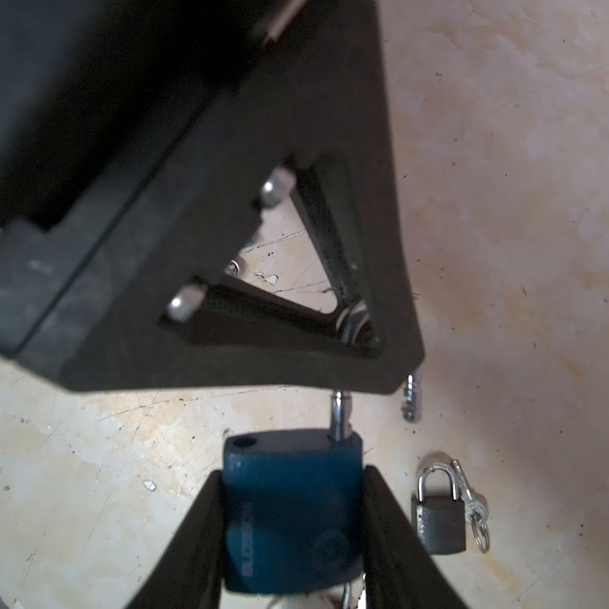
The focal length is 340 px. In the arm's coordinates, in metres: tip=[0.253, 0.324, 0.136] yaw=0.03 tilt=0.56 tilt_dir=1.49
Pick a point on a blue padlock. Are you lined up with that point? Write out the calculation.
Blue padlock: pixel (292, 474)
Where the gripper would land: (283, 493)
Offset right in the image ~ 0.002 m
Offset up in the image ~ 0.010 m
Image right, in the arm's axes = (cos(yaw), sin(yaw)) = (cos(0.03), sin(0.03)) = (1.000, 0.030)
Image up, in the arm's axes = (-sin(yaw), cos(yaw)) = (-0.030, 1.000)
Move = offset right * image right + offset up * image up = 0.002 * (1.000, 0.030) + 0.010 * (-0.030, 1.000) = (0.002, 0.010) m
New position = tip + move = (0.253, 0.324) + (0.002, 0.010) = (0.255, 0.334) m
Distance to move = sqrt(0.002**2 + 0.010**2) = 0.010 m
Lined up (within 0.02 m)? 0.010 < 0.02, so yes
